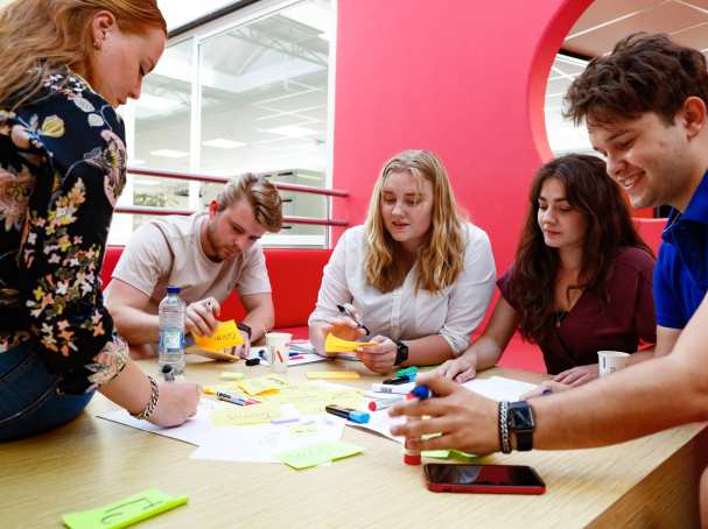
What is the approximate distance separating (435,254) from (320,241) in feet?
7.74

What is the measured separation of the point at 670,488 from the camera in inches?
37.6

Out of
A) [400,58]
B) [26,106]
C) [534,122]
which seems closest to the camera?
[26,106]

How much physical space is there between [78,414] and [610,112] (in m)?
1.21

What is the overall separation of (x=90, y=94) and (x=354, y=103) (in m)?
3.00

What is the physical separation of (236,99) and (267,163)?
345 cm

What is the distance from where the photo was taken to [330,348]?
153 centimetres

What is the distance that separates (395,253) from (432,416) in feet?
3.65

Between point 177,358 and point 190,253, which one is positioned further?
point 190,253

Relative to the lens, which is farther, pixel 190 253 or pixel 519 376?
pixel 190 253

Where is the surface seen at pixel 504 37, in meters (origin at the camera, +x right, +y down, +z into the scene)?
(0.73, -1.10, 2.76)

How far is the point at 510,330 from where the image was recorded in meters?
1.73

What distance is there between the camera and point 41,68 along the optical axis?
0.83m

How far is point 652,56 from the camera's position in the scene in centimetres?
118

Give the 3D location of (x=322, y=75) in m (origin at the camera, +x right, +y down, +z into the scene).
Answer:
(-0.44, -2.63, 7.86)

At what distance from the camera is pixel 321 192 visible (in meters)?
3.62

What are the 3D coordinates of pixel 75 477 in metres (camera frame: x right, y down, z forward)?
(-0.39, 0.30, 0.79)

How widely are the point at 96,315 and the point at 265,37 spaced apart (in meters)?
6.65

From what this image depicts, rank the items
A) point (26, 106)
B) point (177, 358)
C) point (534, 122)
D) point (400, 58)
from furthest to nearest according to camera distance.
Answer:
1. point (400, 58)
2. point (534, 122)
3. point (177, 358)
4. point (26, 106)

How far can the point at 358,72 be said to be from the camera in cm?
366

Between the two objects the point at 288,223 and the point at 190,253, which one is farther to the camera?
the point at 288,223

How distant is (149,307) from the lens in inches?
76.7

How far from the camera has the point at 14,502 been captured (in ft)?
2.32
